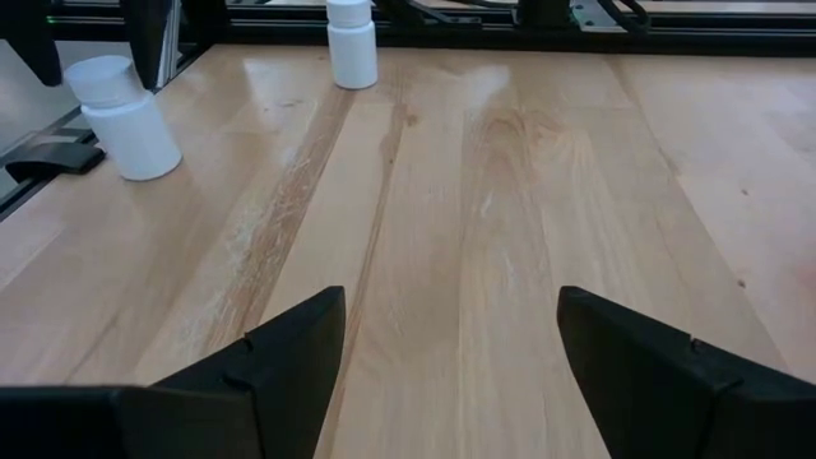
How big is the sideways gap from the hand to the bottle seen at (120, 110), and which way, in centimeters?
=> Left: 18.6 cm.
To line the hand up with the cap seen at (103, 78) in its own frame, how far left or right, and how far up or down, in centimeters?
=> Left: 18.7 cm, then up: 5.6 cm.
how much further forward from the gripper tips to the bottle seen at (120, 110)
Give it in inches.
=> 6.3 in.
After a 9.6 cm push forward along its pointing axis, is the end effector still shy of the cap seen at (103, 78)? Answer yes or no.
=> Yes.
